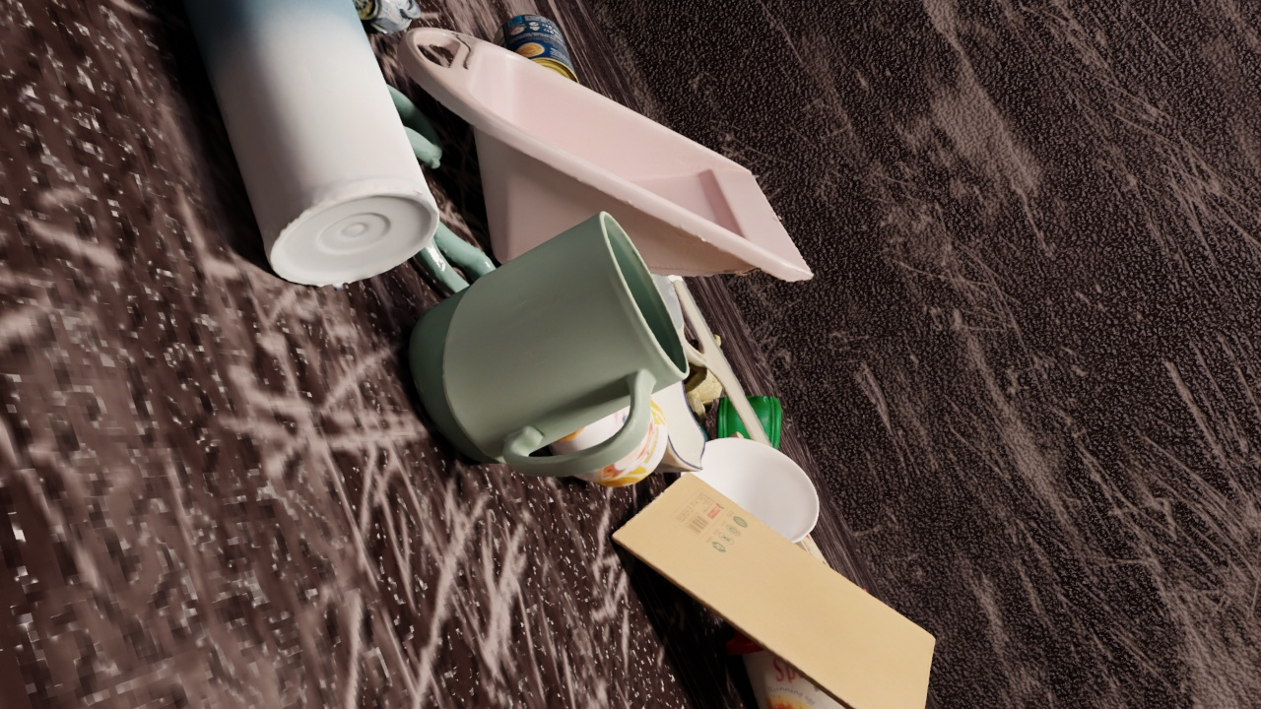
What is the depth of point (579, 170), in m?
0.555
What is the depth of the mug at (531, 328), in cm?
40.3
